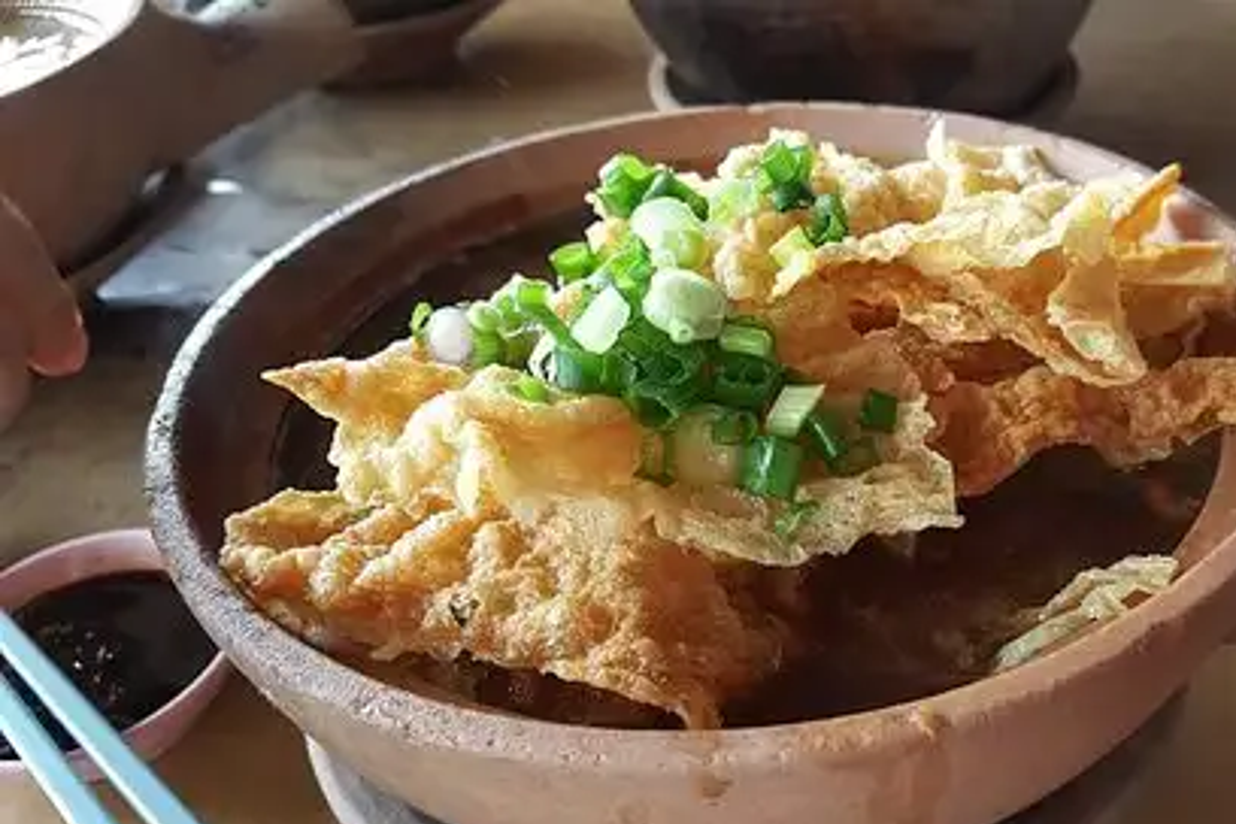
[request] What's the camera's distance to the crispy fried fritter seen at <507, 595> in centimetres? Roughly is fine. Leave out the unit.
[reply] 50
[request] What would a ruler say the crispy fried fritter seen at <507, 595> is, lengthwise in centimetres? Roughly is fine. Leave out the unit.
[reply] 10
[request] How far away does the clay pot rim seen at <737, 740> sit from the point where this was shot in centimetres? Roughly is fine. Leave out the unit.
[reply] 45
